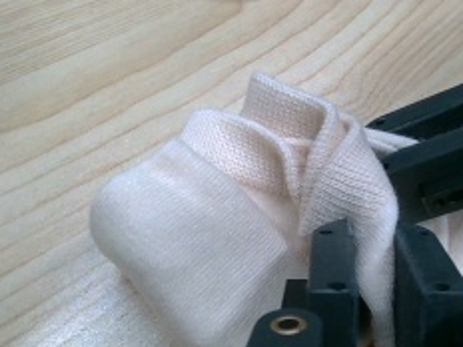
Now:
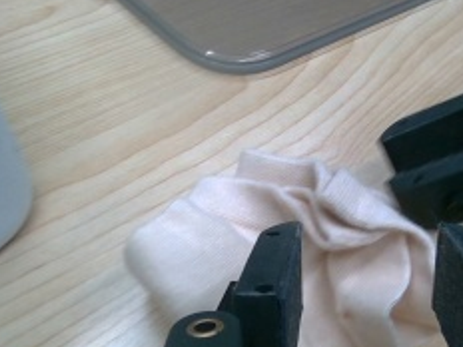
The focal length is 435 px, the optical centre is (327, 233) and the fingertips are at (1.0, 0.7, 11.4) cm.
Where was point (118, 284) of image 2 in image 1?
[71, 266]
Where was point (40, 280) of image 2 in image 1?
out of view
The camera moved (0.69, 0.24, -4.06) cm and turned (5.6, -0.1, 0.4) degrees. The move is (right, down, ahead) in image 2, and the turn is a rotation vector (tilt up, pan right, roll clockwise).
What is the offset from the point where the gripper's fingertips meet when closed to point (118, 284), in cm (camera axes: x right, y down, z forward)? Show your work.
In image 1: (71, 266)
Lens distortion: small
Without the rotation = (71, 266) rotated by (-5.6, 0.1, -0.4) degrees = (69, 311)
Parallax in x = 69 - 118 = -49 px
Pixels from centre = 69 - 327 = -258 px
Depth = (focal length × move right - pixels from centre × move ahead) / parallax = (435 × 0.69 - (-258) × (-4.06)) / (-49) = (300.15 - 1047.48) / (-49) = -747.33 / (-49) = 15.3 cm
Right of the camera = (x - centre x) × depth / focal length = (118 - 327) × 15.3 / 435 = -7.4 cm
Down from the camera = (y - centre y) × depth / focal length = (284 - 233) × 15.3 / 435 = 1.8 cm
From the fingertips = (right, down, depth) - fingertips = (-7.4, 1.8, 15.3) - (1.0, 0.7, 11.4) = (-8.4, 1.1, 3.9) cm
Would the fingertips close on that exact spot? no
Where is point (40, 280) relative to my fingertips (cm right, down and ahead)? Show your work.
In image 1: out of view, so can't triangulate
Estimated depth ≈ 14.8 cm
Right of the camera = (x - centre x) × depth / focal length = (40 - 327) × 14.8 / 435 = -9.8 cm
Down from the camera = (y - centre y) × depth / focal length = (280 - 233) × 14.8 / 435 = 1.6 cm
From the fingertips = (right, down, depth) - fingertips = (-9.8, 1.6, 14.8) - (1.0, 0.7, 11.4) = (-10.8, 0.9, 3.4) cm
Would the fingertips close on that exact spot? no
